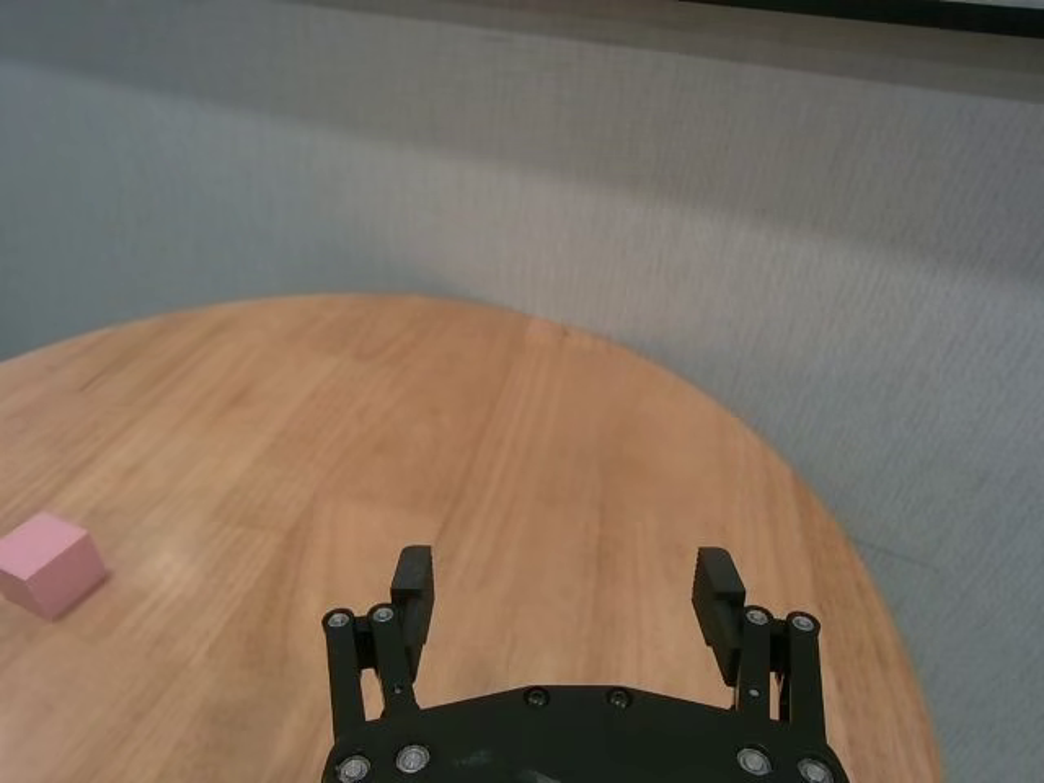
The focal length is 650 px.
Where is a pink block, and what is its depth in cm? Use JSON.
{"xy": [53, 563], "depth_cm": 27.9}
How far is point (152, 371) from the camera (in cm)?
44.8
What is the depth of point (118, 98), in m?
0.633
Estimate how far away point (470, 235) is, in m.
0.535
